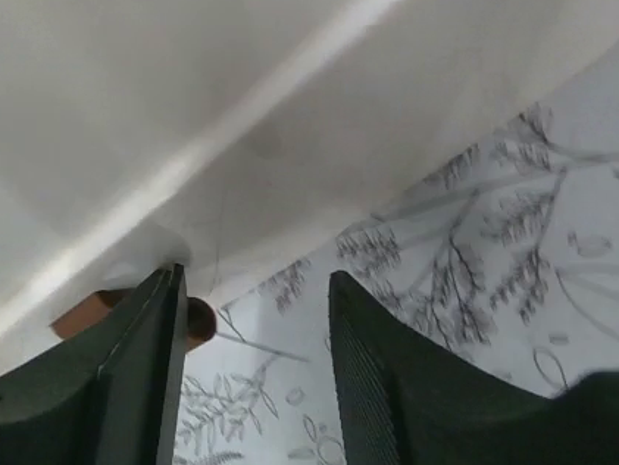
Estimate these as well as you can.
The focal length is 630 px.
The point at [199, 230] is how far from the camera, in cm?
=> 15.5 cm
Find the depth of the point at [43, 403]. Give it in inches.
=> 2.7 in
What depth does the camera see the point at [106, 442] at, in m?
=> 0.076 m
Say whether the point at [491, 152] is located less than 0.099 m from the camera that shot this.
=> No
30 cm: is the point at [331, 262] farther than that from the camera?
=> No
